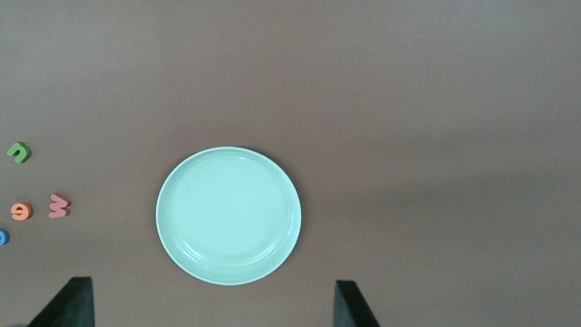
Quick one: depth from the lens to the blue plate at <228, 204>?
approx. 57.3 cm

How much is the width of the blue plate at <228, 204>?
approx. 19.7 cm

